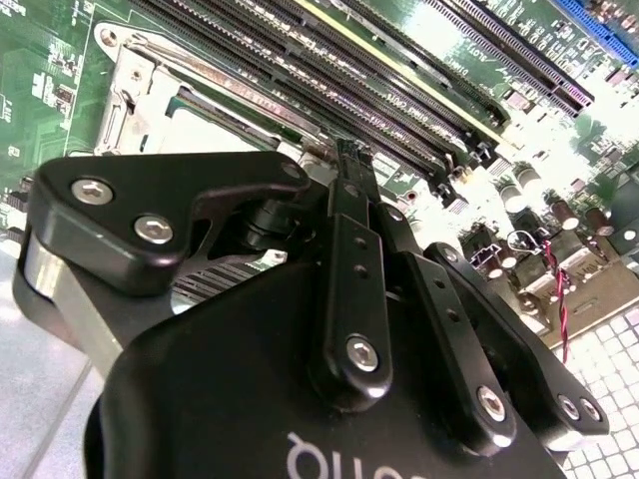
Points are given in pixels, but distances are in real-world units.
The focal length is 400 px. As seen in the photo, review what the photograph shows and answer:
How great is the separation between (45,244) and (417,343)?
0.257 feet

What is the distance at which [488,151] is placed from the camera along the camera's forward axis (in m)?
0.140

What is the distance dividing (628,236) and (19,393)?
0.256 m

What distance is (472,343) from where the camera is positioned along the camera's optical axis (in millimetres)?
86

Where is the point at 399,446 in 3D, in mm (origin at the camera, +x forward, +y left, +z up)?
(66, -14, -35)

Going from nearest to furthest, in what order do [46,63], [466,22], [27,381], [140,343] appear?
[140,343] < [466,22] < [46,63] < [27,381]

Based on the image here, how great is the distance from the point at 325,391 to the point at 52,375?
15.8cm

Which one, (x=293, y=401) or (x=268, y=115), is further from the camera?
(x=268, y=115)

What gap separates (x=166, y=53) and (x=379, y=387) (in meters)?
0.128

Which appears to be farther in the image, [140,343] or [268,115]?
[268,115]

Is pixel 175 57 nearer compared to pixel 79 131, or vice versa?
pixel 175 57

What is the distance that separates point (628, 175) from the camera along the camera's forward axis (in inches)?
6.25

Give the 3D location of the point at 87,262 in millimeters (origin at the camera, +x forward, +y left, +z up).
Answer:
(72, 42, -5)

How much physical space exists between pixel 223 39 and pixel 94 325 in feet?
0.332

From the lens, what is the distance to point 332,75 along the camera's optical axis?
0.137m

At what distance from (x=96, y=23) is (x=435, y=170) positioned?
0.132 m

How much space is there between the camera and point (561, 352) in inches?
6.70

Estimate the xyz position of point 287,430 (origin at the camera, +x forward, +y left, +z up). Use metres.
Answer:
(0.059, 0.005, -0.029)

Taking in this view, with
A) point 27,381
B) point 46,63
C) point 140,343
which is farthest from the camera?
point 27,381

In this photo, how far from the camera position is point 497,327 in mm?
106

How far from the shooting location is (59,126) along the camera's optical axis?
157 mm

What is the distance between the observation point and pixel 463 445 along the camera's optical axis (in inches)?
2.78

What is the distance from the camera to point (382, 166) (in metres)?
0.162
